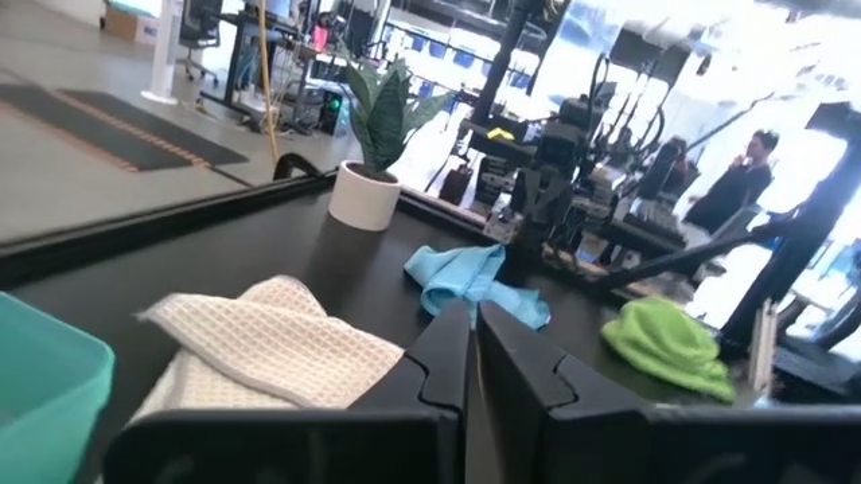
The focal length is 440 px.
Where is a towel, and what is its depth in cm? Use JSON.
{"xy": [665, 343], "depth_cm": 54.9}
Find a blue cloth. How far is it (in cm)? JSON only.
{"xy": [452, 274], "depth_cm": 51.3}
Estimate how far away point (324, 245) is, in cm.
54.5
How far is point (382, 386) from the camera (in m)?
0.065
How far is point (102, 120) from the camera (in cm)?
303.1
